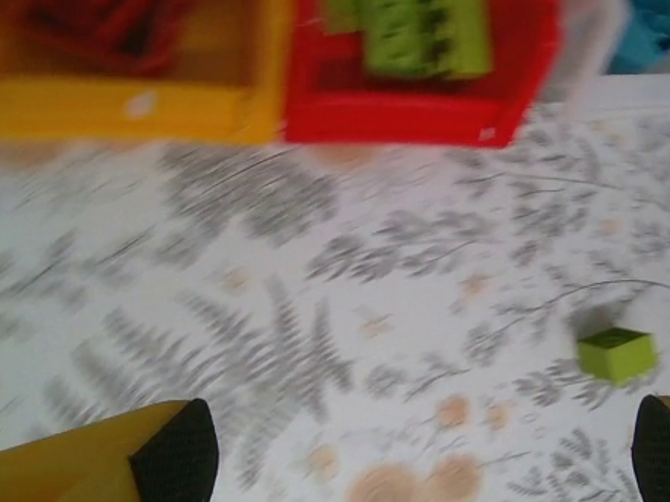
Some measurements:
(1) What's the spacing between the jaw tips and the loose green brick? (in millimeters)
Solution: 261
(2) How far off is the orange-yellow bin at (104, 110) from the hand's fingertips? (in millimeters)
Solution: 204
